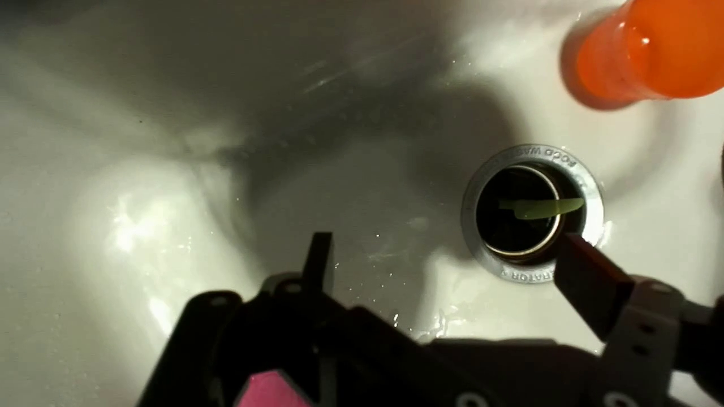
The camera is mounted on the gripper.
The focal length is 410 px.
**Is the point at (1, 169) in excess of 440 mm from the lens? (Y/N)**
N

**Say the depth of the translucent yellow-green knife at pixel (542, 209).**
337 mm

**Next, the distance between the translucent yellow-green knife at pixel (542, 209) and the sink drain at pixel (473, 218).**
56 mm

